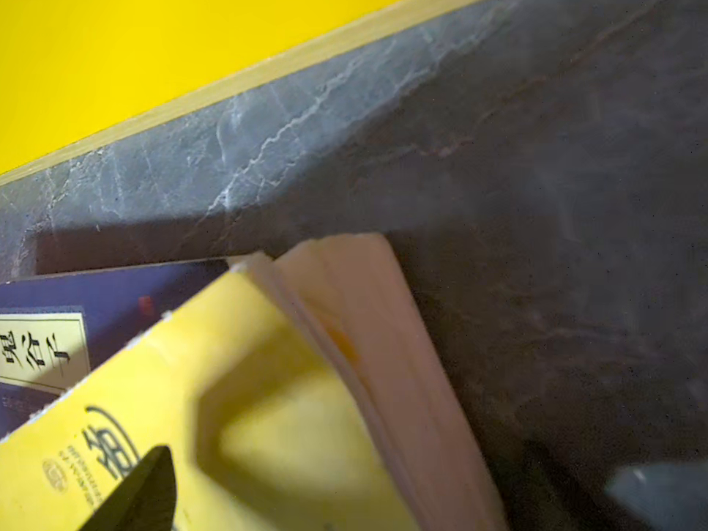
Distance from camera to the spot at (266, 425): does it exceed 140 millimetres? no
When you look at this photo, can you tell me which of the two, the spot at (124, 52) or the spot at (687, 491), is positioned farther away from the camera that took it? spot at (124, 52)
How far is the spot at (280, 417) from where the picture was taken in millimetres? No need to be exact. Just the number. 94
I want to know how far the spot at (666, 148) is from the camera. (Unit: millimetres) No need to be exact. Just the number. 80
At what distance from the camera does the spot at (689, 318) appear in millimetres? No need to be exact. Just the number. 83
